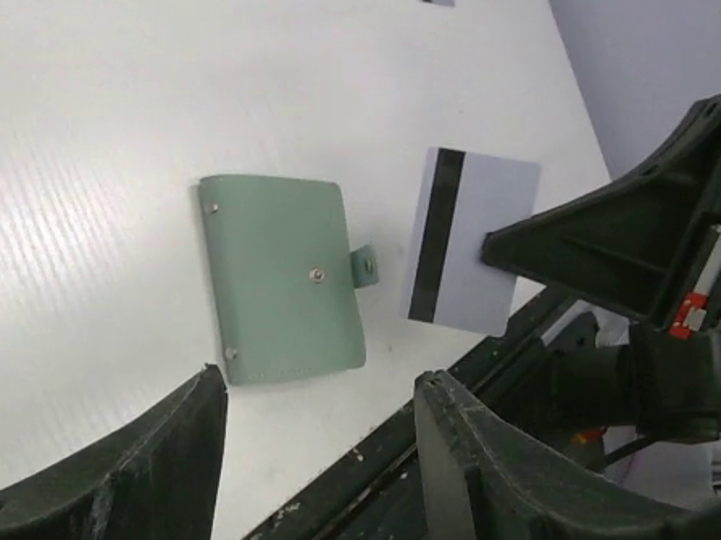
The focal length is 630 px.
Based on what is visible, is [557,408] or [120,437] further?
[557,408]

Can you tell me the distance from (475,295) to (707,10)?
0.51m

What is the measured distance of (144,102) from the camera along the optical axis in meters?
0.31

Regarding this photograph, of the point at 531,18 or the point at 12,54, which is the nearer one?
the point at 12,54

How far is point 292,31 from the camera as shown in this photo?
0.39m

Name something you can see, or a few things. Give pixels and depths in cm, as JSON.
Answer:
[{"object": "holder", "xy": [281, 278], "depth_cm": 31.9}, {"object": "credit cards", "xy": [468, 237], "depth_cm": 30.3}]

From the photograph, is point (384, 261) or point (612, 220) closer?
point (612, 220)

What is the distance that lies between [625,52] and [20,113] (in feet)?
2.04

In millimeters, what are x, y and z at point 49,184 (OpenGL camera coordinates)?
(-131, 36, -263)

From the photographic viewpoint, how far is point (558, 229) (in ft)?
0.95

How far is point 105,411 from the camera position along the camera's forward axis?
257 millimetres

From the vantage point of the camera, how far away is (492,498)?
0.245 feet

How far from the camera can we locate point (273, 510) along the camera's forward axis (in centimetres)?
30.4

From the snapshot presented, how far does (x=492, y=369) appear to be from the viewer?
0.47 meters

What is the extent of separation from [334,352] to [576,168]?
0.42 metres

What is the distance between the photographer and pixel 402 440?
0.39 metres

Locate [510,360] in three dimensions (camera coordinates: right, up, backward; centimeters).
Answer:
(11.6, -7.0, -48.7)

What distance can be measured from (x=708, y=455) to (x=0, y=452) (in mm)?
758
